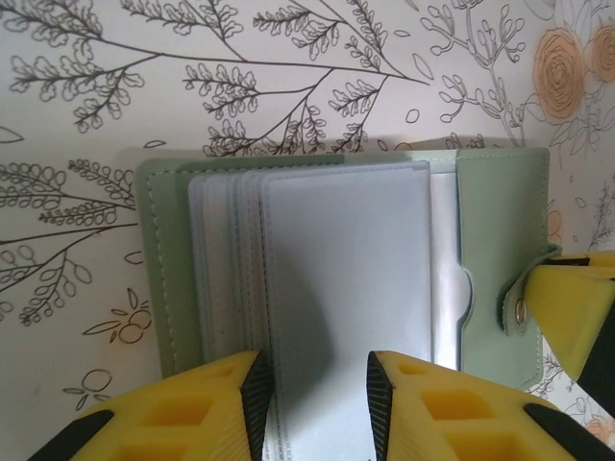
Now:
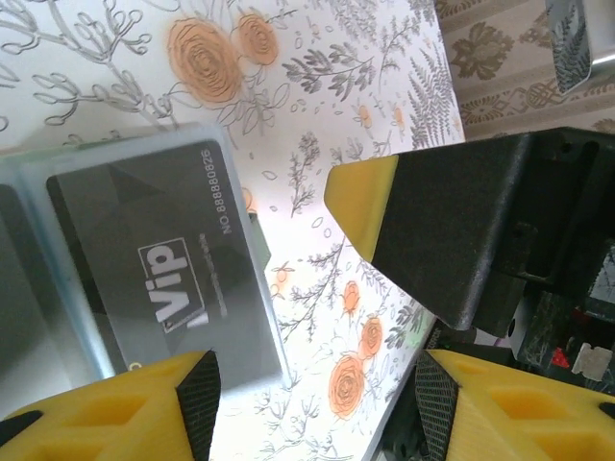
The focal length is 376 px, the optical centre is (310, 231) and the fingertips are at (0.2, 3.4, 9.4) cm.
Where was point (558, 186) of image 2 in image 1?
out of view
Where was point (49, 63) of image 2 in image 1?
[454, 65]
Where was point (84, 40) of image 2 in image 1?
[480, 46]
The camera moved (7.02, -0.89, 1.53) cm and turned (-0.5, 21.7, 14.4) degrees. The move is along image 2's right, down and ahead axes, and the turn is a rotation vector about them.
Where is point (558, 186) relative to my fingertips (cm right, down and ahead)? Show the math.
In image 1: out of view, so can't triangulate
Estimated depth ≈ 10.4 cm
Right of the camera = (x − centre x) × depth ÷ focal length = (558 − 310) × 10.4 ÷ 376 = 6.9 cm
Down from the camera = (y − centre y) × depth ÷ focal length = (186 − 231) × 10.4 ÷ 376 = -1.2 cm
From the fingertips = (right, down, depth) − fingertips = (6.9, -1.2, 10.4) − (0.2, 3.4, 9.4) = (6.7, -4.6, 1.0) cm
Would closing now pinch that exact spot? no
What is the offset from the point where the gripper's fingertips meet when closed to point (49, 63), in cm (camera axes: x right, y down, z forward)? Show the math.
In image 1: (454, 65)
Lens distortion: small
Corrected for the turn = (454, 65) rotated by (0.5, -21.7, -14.4) degrees = (263, 57)
Shift in x = 263 − 49 = 214 px
Pixels from centre = 263 − 310 = -47 px
Depth = (focal length × move right − pixels from centre × move ahead) ÷ shift = (376 × 7.02 − (-47) × 1.53) ÷ 214 = (2639.52 − (-71.91)) ÷ 214 = 2711.43 ÷ 214 = 12.7 cm
Right of the camera ≈ -9.0 cm
Down from the camera ≈ -5.7 cm
From the fingertips = (right, down, depth) − fingertips = (-9.0, -5.7, 12.7) − (0.2, 3.4, 9.4) = (-9.2, -9.1, 3.3) cm
Would closing now pinch that exact spot? no
